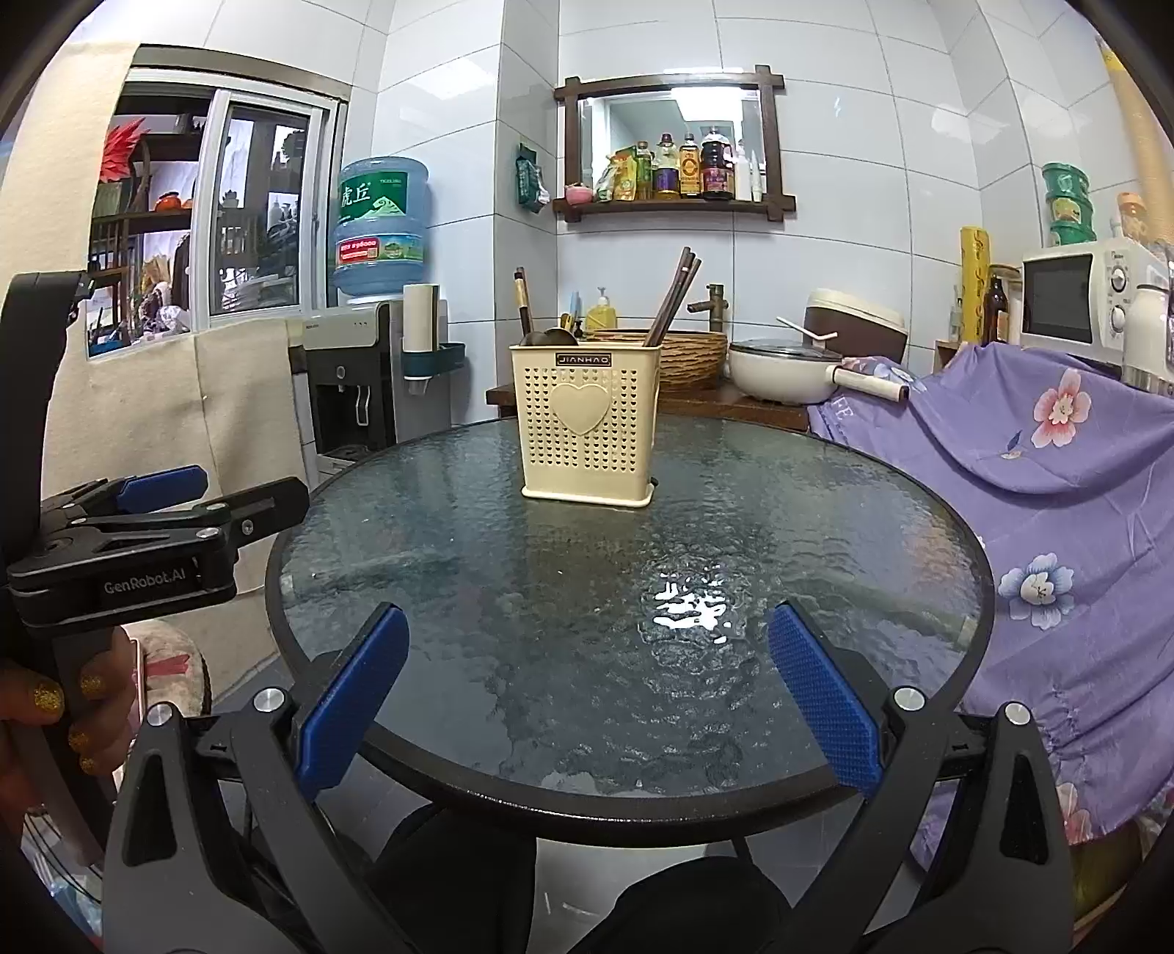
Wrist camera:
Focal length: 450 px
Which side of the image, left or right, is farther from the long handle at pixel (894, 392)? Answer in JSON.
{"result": "left"}
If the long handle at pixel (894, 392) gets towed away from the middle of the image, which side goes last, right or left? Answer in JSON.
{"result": "left"}
